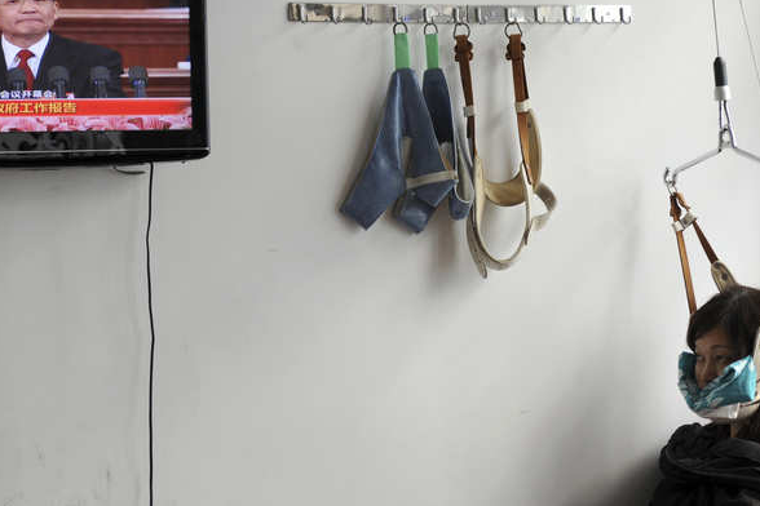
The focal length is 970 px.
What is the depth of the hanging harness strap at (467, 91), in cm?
229.1
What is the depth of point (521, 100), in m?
2.31
